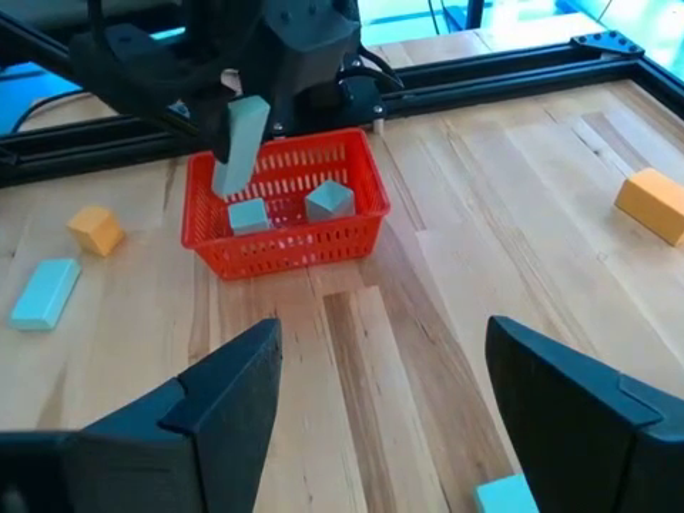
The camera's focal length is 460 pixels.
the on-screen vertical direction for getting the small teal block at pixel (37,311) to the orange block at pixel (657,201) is up
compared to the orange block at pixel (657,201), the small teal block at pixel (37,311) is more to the left in this shot.
